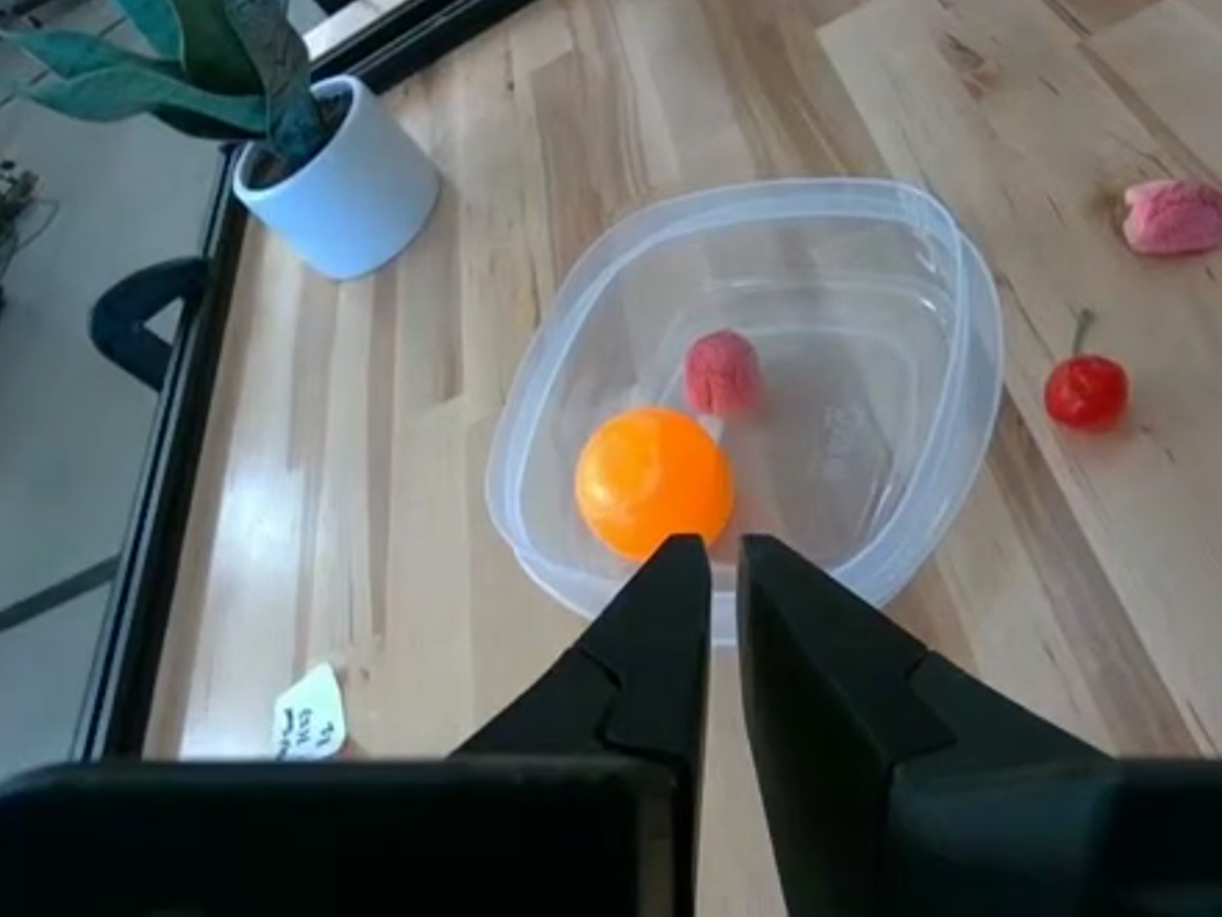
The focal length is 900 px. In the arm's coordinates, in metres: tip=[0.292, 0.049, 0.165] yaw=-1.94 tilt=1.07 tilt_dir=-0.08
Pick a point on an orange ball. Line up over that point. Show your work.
Orange ball: at (651, 476)
Going straight down, the gripper lands at: (1005, 855)
Gap right in the image: about -0.079 m
Gap up in the image: about 0.114 m
Image right, in the arm's axes = (cos(yaw), sin(yaw)) = (cos(-1.94), sin(-1.94)) = (-0.361, -0.933)
Image up, in the arm's axes = (-sin(yaw), cos(yaw)) = (0.933, -0.361)
Move = gap right * image right + gap up * image up = -0.079 * (-0.361, -0.933) + 0.114 * (0.933, -0.361) = (0.135, 0.033) m
Goal = tip + move = (0.292, 0.049) + (0.135, 0.033) = (0.427, 0.082) m
Length of the move = sqrt(0.135^2 + 0.033^2) = 0.139 m
Lined up to begin with (within 0.02 m)? 0.139 >= 0.02, so no
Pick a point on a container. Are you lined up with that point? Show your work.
Container: at (829, 265)
Going straight down, the gripper lands at: (1005, 855)
Gap right in the image: about -0.018 m
Gap up in the image: about 0.220 m
Image right, in the arm's axes = (cos(yaw), sin(yaw)) = (cos(-1.94), sin(-1.94)) = (-0.361, -0.933)
Image up, in the arm's axes = (-sin(yaw), cos(yaw)) = (0.933, -0.361)
Move = gap right * image right + gap up * image up = -0.018 * (-0.361, -0.933) + 0.220 * (0.933, -0.361) = (0.212, -0.063) m
Goal = tip + move = (0.292, 0.049) + (0.212, -0.063) = (0.504, -0.014) m
Length of the move = sqrt(0.212^2 + (-0.063)^2) = 0.221 m
Lined up (within 0.02 m)? 0.221 >= 0.02, so no
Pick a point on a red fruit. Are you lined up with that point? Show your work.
Red fruit: at (723, 384)
Going straight down, the gripper lands at: (1005, 855)
Gap right in the image: about -0.063 m
Gap up in the image: about 0.170 m
Image right, in the arm's axes = (cos(yaw), sin(yaw)) = (cos(-1.94), sin(-1.94)) = (-0.361, -0.933)
Image up, in the arm's axes = (-sin(yaw), cos(yaw)) = (0.933, -0.361)
Move = gap right * image right + gap up * image up = -0.063 * (-0.361, -0.933) + 0.170 * (0.933, -0.361) = (0.181, -0.003) m
Goal = tip + move = (0.292, 0.049) + (0.181, -0.003) = (0.473, 0.046) m
Length of the move = sqrt(0.181^2 + (-0.003)^2) = 0.181 m
Lined up (within 0.02 m)? 0.181 >= 0.02, so no
